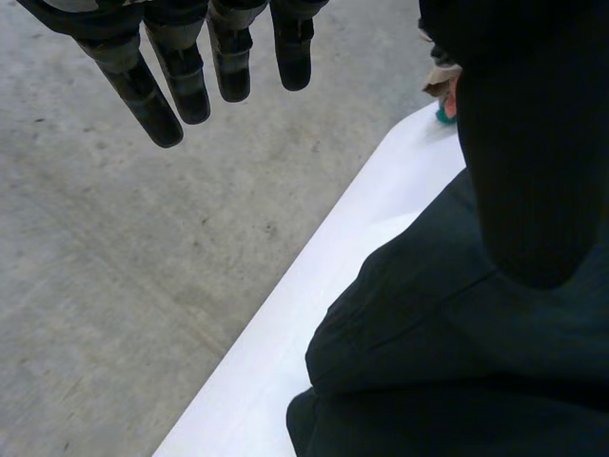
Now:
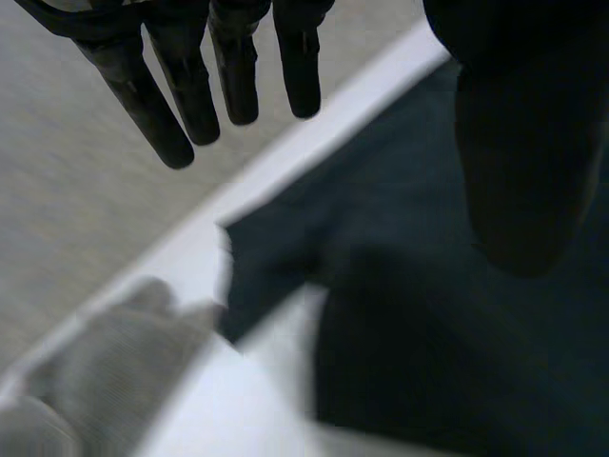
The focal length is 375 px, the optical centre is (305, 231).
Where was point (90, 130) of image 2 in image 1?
[41, 341]
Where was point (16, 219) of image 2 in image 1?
out of view
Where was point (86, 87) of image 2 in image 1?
[32, 287]
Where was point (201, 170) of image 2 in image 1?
[193, 352]
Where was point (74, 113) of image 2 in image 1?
[18, 325]
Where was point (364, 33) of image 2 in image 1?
[341, 157]
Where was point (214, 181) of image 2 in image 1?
[211, 361]
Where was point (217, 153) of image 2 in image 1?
[209, 325]
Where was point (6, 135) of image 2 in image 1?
out of view
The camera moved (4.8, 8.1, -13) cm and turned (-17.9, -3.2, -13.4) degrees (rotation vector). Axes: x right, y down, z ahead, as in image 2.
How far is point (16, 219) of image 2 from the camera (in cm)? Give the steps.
In image 1: out of view, so can't triangulate
Depth ≈ 61.8 cm
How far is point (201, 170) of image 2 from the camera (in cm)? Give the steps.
In image 1: (193, 352)
Lens distortion: small
With the camera's turn undone = (193, 352) rotated by (17.9, 3.2, 13.4) degrees = (209, 206)
Disparity in y = 206 − 170 = 36 px
Pixels from centre = 206 − 231 = -25 px
Depth = (focal length × move down − pixels from centre × move ahead) / disparity = (375 × 8.1 − (-25) × (-13)) / 36 = (3037.5 − 325) / 36 = 2712.5 / 36 = 75.3 cm
